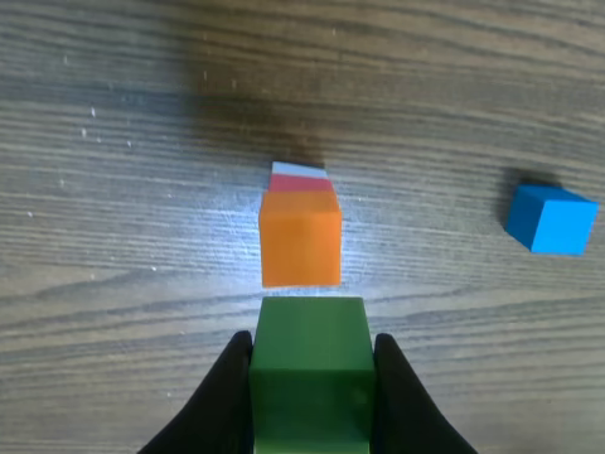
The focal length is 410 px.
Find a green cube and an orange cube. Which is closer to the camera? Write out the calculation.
Green cube: pixel (313, 373), depth ≈ 8.2 cm
Orange cube: pixel (301, 215), depth ≈ 12.7 cm
Depths: 8.2 < 12.7
Answer: green cube
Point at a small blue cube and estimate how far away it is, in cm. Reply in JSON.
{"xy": [551, 220], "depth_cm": 18.8}
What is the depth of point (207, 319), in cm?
22.7
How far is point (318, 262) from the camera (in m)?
0.131
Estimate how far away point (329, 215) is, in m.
0.127
